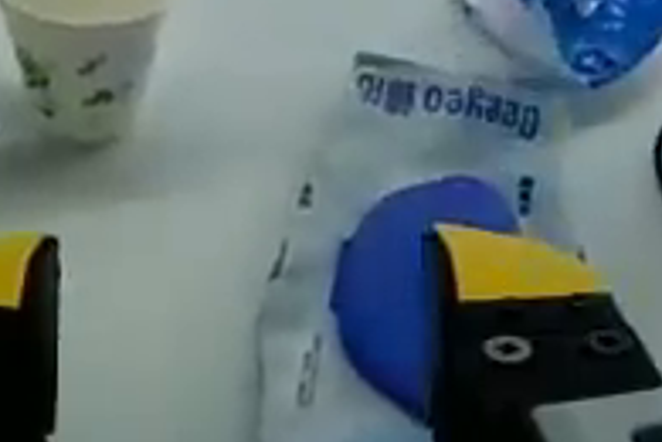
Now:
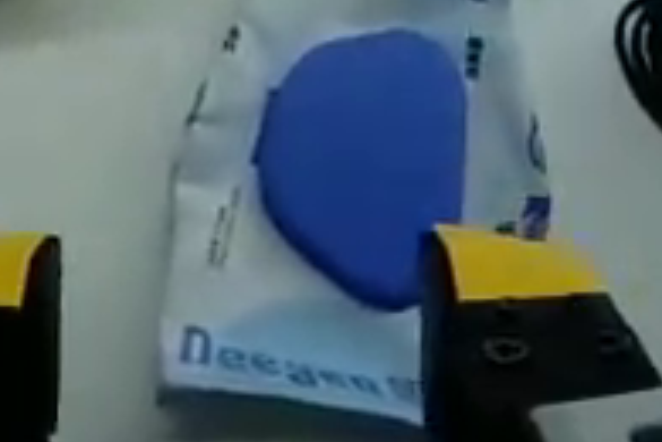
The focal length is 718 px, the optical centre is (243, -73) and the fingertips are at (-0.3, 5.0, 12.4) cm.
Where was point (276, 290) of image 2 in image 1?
[359, 423]
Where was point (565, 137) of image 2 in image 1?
[609, 259]
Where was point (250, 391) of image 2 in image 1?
out of view
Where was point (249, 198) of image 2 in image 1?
[330, 342]
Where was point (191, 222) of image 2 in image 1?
[279, 367]
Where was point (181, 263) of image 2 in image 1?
[272, 404]
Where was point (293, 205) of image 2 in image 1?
[369, 345]
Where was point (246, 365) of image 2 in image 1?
out of view
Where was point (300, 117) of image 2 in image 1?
[370, 261]
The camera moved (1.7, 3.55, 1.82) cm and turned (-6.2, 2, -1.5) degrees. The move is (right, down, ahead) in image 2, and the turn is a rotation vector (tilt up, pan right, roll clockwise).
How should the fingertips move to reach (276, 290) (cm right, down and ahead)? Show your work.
Same point in image 1: (359, 423)
Lens distortion: too large to triangulate
Estimated depth: about 19.7 cm
Right of the camera: about 1.0 cm
Down from the camera: about 11.0 cm
Offset = (right, down, depth) - fingertips = (1.0, 11.0, 19.7) - (-0.3, 5.0, 12.4) = (1.3, 6.0, 7.3) cm
Between the fingers? no
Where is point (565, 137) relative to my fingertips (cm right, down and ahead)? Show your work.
Same point in image 1: (609, 259)
Lens distortion: too large to triangulate
Estimated depth: about 26.2 cm
Right of the camera: about 13.1 cm
Down from the camera: about 8.5 cm
Offset = (right, down, depth) - fingertips = (13.1, 8.5, 26.2) - (-0.3, 5.0, 12.4) = (13.4, 3.5, 13.8) cm
Between the fingers? no
